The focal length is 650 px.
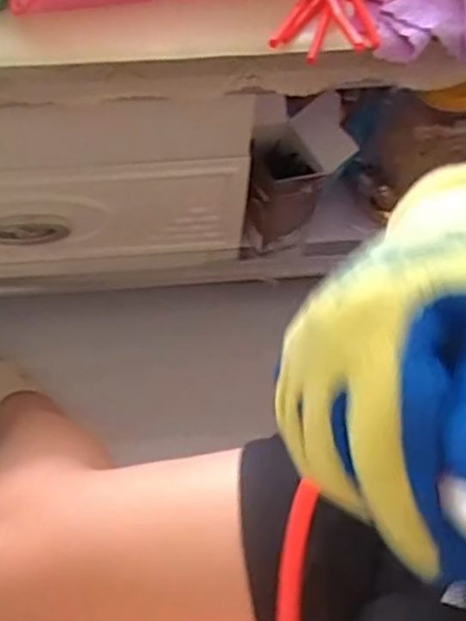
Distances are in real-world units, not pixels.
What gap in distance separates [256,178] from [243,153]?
3.02 inches

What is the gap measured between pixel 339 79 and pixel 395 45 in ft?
0.200

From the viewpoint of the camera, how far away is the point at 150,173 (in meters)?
0.751

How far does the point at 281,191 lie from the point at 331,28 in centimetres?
26.1

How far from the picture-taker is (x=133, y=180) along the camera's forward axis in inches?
29.88

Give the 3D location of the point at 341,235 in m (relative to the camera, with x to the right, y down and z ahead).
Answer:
(0.151, -0.106, 0.927)

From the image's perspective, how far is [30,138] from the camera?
0.673 meters

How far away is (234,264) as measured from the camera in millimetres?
914

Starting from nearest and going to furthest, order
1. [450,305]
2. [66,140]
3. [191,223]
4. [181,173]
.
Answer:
[450,305] → [66,140] → [181,173] → [191,223]

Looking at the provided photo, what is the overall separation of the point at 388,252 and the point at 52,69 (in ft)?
1.499

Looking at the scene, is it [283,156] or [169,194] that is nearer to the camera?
[169,194]

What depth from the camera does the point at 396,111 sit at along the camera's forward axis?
2.994ft

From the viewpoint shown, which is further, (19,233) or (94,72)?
(19,233)

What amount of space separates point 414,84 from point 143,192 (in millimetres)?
323

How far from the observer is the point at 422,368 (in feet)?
0.636

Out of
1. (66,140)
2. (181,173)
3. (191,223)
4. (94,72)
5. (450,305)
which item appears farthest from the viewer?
(191,223)

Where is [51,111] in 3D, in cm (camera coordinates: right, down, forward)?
(-18.4, -20.2, 63.7)

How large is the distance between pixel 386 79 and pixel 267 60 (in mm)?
125

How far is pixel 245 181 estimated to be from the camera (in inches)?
31.02

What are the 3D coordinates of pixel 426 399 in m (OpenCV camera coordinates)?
(0.054, 0.025, 0.193)

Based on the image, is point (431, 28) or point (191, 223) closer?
point (431, 28)

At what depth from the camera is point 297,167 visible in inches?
35.21

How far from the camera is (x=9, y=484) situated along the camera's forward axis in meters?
0.468
